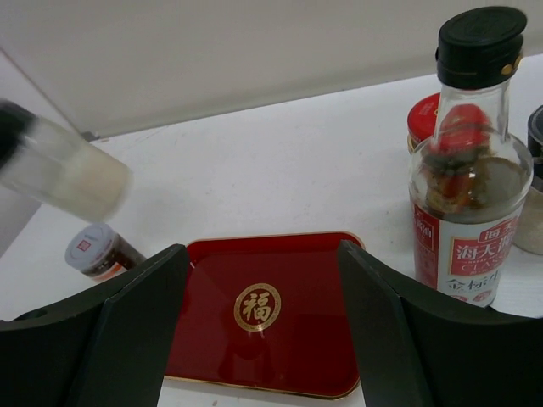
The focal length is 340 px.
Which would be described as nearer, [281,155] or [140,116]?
[281,155]

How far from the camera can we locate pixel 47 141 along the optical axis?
0.261m

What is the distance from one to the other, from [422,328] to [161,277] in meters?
0.085

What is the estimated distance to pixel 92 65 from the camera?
68.0 centimetres

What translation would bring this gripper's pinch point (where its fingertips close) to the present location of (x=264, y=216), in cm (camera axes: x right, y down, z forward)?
(-0.7, -0.6, 30.2)

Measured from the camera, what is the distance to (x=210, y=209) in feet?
1.634

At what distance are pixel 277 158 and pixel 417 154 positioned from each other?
1.078 ft

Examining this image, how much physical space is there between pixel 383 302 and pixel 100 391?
7.2cm

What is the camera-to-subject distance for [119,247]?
40.3cm

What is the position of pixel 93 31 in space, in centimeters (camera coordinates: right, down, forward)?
(-33.5, -32.7, 61.6)

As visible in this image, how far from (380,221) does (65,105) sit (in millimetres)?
788

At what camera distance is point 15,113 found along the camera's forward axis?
24.9 cm

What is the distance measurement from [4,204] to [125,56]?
39.9 centimetres

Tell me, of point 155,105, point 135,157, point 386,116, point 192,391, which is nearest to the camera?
point 192,391

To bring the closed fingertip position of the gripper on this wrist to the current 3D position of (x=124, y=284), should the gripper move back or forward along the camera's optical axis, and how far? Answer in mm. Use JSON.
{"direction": "back", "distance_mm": 54}

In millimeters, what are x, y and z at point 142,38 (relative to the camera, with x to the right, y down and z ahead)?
(-240, -308, 606)

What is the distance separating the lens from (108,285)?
0.095 metres

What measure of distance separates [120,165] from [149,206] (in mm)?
251

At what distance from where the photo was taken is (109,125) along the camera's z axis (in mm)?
814

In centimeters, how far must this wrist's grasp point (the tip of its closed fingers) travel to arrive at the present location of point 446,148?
11.3

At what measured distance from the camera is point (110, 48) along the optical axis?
0.637 meters

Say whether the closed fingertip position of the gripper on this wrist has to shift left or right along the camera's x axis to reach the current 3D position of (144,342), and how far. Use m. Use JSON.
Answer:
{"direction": "left", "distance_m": 0.034}

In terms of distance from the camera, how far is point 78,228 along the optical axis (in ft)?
1.935

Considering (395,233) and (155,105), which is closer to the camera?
(395,233)

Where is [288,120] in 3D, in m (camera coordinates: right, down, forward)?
(0.026, -0.147, 0.572)

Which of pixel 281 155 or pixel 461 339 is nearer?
pixel 461 339

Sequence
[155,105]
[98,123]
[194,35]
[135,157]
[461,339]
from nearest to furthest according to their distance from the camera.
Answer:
1. [461,339]
2. [194,35]
3. [135,157]
4. [155,105]
5. [98,123]
